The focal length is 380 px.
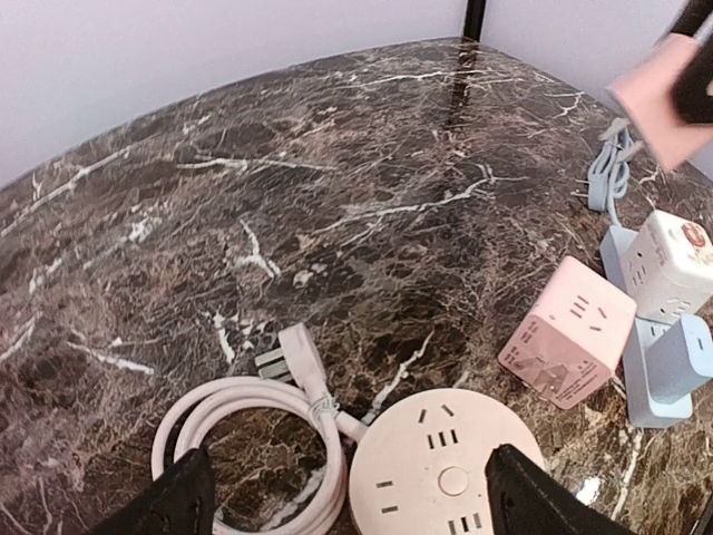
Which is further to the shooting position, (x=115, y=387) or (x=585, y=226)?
(x=585, y=226)

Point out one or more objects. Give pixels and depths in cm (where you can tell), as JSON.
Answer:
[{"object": "blue strip", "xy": [638, 386], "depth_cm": 19.3}, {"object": "round socket", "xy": [446, 474], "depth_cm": 16.1}, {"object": "coiled white cable", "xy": [240, 446]}, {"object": "pink cube", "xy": [568, 334], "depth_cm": 17.5}]

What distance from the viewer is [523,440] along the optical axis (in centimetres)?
17.0

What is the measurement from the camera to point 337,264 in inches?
11.08

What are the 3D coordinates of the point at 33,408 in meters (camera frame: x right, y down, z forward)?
(-0.223, 0.099, 0.195)

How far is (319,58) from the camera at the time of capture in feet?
1.83

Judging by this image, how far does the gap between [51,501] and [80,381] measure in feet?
0.28

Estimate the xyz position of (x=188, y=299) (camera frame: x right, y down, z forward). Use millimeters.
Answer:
(-114, 22, 260)

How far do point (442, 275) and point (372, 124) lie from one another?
223mm

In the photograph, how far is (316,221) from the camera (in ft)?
1.02

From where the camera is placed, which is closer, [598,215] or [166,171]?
[598,215]

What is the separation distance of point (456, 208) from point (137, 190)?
0.31 m

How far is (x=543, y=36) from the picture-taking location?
2.009 feet

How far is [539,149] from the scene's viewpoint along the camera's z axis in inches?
15.57

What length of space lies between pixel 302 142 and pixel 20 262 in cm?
32.1

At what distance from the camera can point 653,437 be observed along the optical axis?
0.19 meters

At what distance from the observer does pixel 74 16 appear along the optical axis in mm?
317

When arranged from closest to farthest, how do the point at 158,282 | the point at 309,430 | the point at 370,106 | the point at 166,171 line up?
the point at 309,430, the point at 158,282, the point at 166,171, the point at 370,106
